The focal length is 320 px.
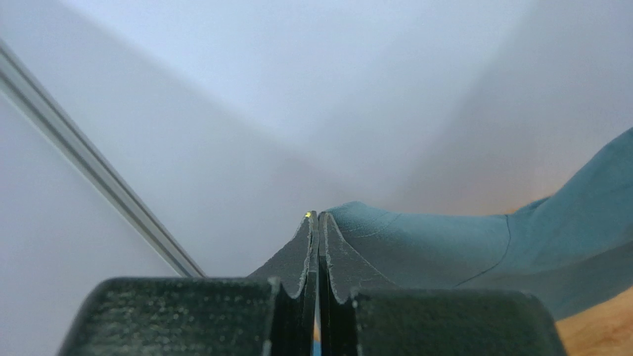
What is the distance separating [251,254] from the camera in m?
0.74

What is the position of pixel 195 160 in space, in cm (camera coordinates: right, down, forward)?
(-22.2, -3.6, 56.9)

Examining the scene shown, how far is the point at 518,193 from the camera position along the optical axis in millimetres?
817

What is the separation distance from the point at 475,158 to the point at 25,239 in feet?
2.69

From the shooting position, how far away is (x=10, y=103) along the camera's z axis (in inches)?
16.68

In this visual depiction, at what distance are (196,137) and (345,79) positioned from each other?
0.884 feet

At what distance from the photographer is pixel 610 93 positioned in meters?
0.68

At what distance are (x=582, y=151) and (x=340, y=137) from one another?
2.045 ft

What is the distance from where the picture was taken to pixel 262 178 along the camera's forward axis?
621mm

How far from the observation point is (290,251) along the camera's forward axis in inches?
3.75

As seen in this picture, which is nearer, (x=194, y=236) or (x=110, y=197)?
(x=110, y=197)

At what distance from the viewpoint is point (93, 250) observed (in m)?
0.54

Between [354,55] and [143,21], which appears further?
[354,55]

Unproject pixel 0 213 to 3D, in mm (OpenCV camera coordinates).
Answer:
(-431, 44, 429)

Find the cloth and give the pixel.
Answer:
(446, 244)

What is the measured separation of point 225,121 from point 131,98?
0.14 meters

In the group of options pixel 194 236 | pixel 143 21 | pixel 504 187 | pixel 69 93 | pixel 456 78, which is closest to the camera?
pixel 143 21

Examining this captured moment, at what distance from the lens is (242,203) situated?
0.65 meters
